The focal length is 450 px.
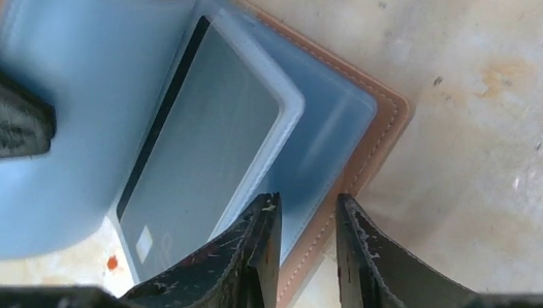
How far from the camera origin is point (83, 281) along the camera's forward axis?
21.4cm

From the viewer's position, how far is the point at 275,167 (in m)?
0.15

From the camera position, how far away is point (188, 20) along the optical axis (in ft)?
0.47

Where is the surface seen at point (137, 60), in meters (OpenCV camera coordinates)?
(-0.038, -0.027, 0.131)

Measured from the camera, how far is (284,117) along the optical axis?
11.3 cm

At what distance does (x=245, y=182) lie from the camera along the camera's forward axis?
0.411ft

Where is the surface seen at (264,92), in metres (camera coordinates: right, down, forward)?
(-0.001, -0.016, 0.119)

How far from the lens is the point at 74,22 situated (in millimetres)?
109

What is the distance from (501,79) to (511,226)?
4.6cm

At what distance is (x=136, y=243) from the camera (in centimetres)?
17.8

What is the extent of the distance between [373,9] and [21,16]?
9.2 centimetres

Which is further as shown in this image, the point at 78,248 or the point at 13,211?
the point at 78,248

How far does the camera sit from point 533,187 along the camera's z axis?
0.13 metres

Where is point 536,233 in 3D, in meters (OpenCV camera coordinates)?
(0.082, 0.025, 0.131)

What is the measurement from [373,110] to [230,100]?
1.74 inches

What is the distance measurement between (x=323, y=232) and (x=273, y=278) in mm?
30

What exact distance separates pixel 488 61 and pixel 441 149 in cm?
3.0

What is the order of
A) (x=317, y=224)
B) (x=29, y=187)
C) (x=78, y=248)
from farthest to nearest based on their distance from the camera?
(x=78, y=248)
(x=317, y=224)
(x=29, y=187)

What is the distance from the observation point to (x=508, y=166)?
129mm

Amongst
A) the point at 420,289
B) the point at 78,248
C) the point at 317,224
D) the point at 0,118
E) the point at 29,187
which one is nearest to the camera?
the point at 420,289

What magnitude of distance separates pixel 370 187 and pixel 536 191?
0.05 metres

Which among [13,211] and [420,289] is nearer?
[420,289]
